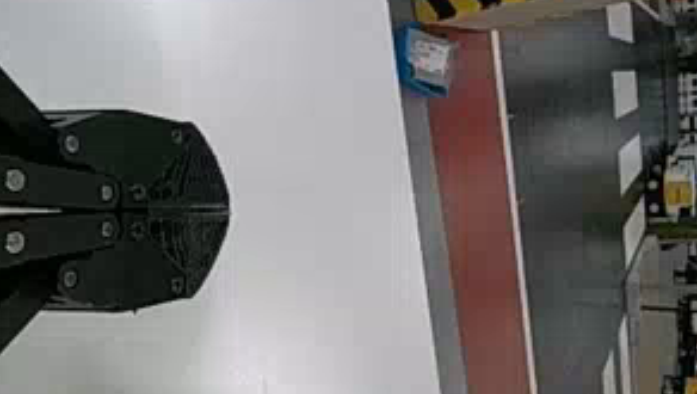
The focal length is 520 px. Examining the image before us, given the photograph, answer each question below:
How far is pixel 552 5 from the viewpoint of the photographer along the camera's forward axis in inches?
85.17

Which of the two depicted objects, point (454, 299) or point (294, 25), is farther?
point (454, 299)

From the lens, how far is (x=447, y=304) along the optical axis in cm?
229.6

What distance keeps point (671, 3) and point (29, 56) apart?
41.768ft

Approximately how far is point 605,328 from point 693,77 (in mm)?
9198

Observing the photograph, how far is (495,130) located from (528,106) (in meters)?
0.663

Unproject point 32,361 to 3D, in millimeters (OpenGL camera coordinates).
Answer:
(-138, -73, -238)

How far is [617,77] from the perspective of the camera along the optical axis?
19.803ft

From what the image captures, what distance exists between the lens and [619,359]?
536.1 cm

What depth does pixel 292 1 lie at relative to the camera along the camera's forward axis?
1.223ft

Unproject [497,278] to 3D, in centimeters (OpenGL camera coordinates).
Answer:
(82.6, -44.9, -277.6)

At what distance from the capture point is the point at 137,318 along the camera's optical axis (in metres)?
0.277

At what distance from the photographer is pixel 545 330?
343.5 centimetres

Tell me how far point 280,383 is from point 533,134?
333.4 cm

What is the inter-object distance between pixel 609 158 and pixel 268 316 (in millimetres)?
5869

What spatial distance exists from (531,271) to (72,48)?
10.861 feet

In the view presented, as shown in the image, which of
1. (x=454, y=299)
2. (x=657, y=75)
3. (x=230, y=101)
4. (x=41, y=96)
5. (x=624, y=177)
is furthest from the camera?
(x=657, y=75)

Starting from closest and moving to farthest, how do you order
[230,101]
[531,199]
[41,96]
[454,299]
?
[41,96] → [230,101] → [454,299] → [531,199]

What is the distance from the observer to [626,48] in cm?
665.4

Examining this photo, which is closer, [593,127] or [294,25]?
[294,25]

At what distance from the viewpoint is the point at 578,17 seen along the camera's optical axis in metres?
4.522

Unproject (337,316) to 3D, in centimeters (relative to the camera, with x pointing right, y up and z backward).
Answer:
(-0.7, -9.2, -40.0)

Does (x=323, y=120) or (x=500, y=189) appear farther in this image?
(x=500, y=189)
